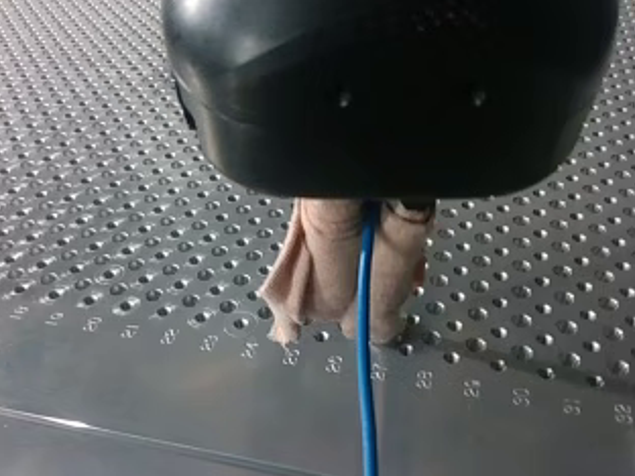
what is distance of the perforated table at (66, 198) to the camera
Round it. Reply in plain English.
The z-distance from the camera to the perforated table at (66, 198) is 39 centimetres.
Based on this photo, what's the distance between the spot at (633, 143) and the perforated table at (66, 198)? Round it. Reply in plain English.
The spot at (633, 143) and the perforated table at (66, 198) sit about 37 centimetres from each other.
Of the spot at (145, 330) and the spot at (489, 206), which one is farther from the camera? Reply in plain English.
Of the spot at (489, 206) and the spot at (145, 330), the one sitting further away is the spot at (489, 206).
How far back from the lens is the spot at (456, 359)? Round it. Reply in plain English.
The estimated depth of the spot at (456, 359) from the camera is 27 centimetres.
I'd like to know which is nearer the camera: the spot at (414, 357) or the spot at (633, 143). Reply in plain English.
In the comparison between the spot at (414, 357) and the spot at (633, 143), the closer to the camera is the spot at (414, 357).
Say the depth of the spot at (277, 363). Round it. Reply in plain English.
Measured from the camera, the spot at (277, 363) is 27 centimetres away.
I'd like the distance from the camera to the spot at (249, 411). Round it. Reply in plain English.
In this image, the depth of the spot at (249, 411) is roughly 25 centimetres.
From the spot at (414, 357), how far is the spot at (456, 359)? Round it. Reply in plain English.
The Euclidean distance from the spot at (414, 357) to the spot at (456, 359) measures 2 centimetres.
